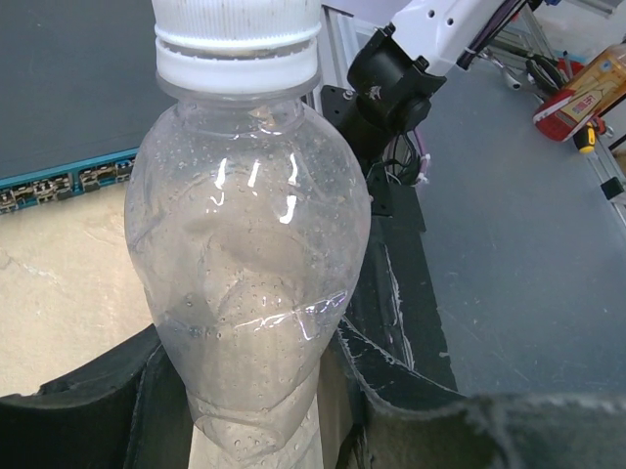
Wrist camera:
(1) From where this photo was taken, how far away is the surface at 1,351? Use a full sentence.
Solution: From the lens, the surface at 1,351 is about 284 mm away.
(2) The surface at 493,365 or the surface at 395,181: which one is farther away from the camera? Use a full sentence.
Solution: Ranking the surface at 493,365 and the surface at 395,181 by depth, the farther comes out as the surface at 395,181.
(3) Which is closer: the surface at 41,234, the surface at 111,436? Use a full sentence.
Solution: Checking the surface at 41,234 against the surface at 111,436, the one with less depth is the surface at 111,436.
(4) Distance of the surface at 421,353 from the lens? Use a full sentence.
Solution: The camera is separated from the surface at 421,353 by 424 mm.
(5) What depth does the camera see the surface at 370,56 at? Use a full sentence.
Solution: The distance from the camera to the surface at 370,56 is 419 mm.
